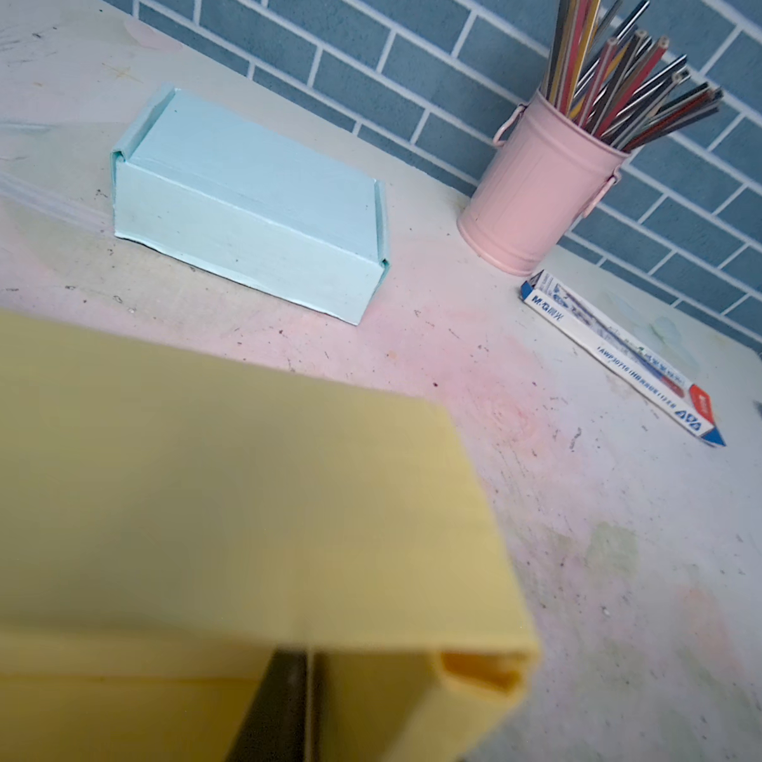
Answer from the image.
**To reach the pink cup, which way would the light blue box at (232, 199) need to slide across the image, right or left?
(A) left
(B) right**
B

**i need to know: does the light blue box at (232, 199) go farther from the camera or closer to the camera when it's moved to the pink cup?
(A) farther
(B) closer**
A

